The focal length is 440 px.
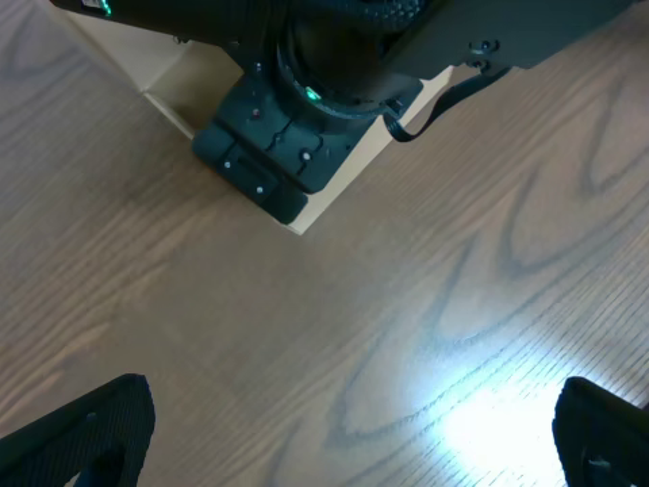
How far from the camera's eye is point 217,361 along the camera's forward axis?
395 millimetres

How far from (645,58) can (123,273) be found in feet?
1.675

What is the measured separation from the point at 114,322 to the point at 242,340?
12.1cm

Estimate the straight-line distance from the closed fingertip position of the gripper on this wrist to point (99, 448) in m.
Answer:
0.047

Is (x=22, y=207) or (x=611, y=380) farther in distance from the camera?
(x=22, y=207)

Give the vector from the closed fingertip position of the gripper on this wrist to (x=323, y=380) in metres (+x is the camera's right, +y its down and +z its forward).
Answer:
(-0.004, 0.086, 0.288)

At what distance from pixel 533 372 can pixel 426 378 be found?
0.297 ft

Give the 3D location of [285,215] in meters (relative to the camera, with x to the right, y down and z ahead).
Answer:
(-0.021, -0.016, 0.249)

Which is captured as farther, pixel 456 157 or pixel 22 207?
pixel 22 207

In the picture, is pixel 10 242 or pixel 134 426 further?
pixel 10 242

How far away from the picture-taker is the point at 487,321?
37.1 cm

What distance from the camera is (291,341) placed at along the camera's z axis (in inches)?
15.32

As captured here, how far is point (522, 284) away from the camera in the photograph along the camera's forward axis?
1.213 feet

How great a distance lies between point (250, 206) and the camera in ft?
1.325

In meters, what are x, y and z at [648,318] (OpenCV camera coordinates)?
(0.275, 0.064, 0.354)

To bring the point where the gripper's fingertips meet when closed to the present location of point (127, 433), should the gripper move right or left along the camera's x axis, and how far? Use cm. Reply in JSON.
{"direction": "left", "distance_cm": 4.3}

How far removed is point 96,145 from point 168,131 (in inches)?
2.79

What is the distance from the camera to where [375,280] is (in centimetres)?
38.5

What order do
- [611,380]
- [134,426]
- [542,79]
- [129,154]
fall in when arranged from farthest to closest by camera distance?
[129,154]
[542,79]
[611,380]
[134,426]

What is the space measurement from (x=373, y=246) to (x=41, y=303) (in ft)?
1.024

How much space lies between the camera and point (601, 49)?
38.0 cm

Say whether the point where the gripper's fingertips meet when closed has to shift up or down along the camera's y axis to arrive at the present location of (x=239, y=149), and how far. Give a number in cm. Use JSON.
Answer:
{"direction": "up", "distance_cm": 8.3}

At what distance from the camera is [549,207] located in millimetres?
372

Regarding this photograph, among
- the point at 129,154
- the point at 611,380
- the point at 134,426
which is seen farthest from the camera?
the point at 129,154

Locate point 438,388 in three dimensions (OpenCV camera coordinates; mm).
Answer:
(98, 125, 371)

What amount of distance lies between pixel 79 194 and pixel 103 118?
2.98 inches

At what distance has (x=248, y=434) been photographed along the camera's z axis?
38.6 centimetres
